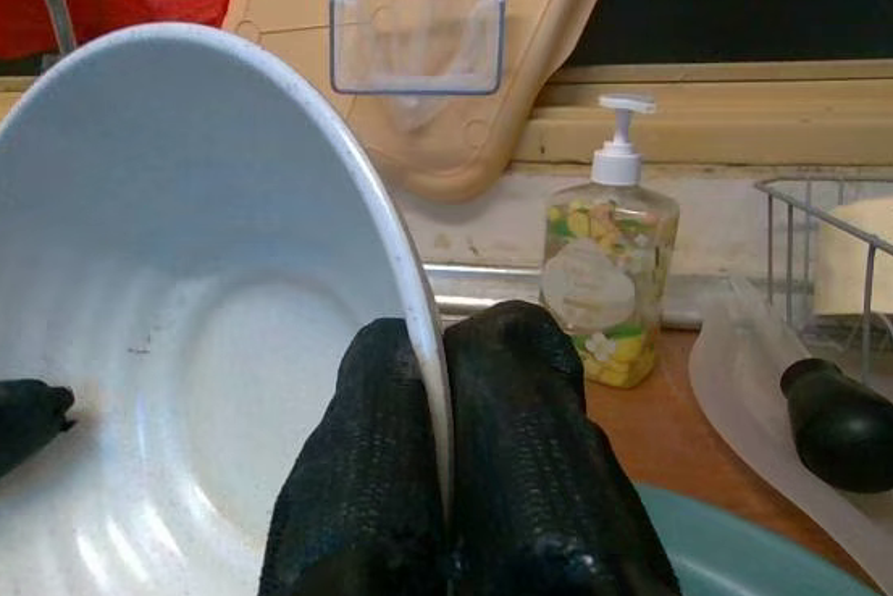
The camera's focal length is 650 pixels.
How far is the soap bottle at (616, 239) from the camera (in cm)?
39.2
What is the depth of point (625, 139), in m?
0.398
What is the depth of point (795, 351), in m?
0.395
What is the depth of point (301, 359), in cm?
15.3
